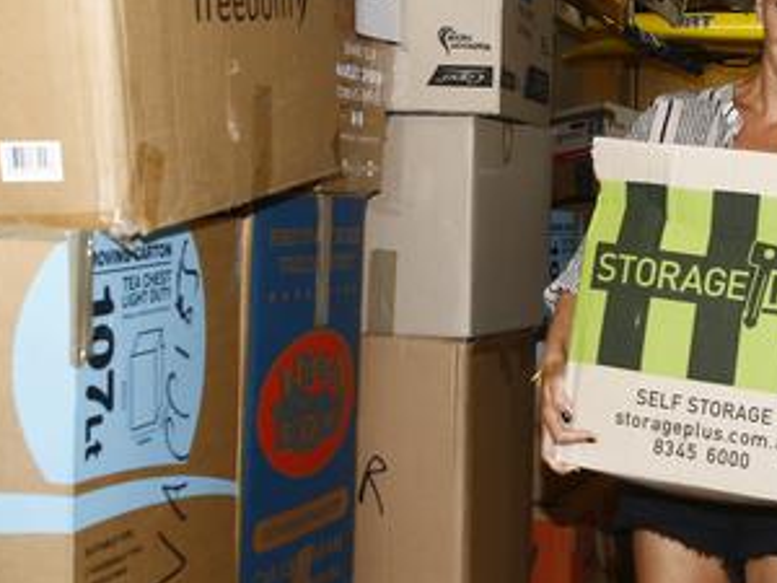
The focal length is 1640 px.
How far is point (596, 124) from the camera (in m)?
4.48
